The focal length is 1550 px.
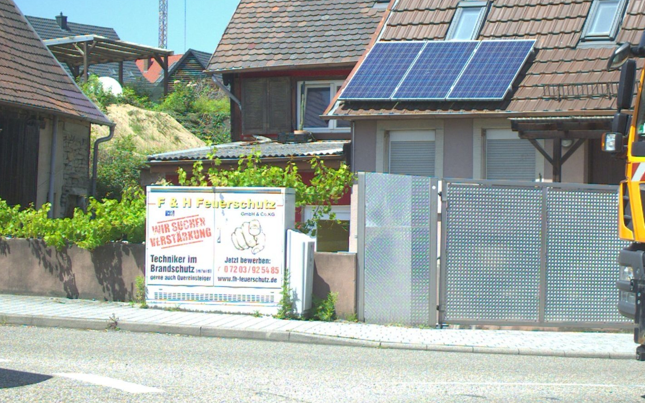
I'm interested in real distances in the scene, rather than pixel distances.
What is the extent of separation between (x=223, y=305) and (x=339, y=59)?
37.0 ft

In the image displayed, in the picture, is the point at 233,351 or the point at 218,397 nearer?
the point at 218,397

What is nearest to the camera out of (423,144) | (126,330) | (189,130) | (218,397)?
(218,397)

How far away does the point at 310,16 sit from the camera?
3098 cm

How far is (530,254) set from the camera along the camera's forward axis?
64.6 feet

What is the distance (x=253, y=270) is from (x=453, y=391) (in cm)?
706

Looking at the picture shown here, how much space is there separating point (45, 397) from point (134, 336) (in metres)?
6.20

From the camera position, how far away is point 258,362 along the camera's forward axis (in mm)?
14613

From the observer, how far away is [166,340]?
16.8m

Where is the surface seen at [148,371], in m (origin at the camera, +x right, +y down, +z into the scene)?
(-1.48, 1.44, 13.25)

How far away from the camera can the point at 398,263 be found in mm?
19461

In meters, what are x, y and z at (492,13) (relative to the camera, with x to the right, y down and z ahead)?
(2.90, -3.20, 26.54)

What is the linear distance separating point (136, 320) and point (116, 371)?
4.83 m

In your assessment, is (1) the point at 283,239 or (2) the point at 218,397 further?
(1) the point at 283,239

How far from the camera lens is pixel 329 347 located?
1708cm

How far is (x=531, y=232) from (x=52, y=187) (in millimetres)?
14565

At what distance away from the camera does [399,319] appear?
63.9 ft

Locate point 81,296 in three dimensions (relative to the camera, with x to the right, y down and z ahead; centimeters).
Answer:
(-317, 124, 2041)

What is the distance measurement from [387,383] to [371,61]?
55.1 feet

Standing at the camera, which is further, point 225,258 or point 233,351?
point 225,258

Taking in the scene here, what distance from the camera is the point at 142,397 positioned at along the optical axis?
1103 cm

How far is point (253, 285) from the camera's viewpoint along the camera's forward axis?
1913 centimetres

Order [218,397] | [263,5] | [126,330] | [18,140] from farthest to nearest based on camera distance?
[263,5], [18,140], [126,330], [218,397]
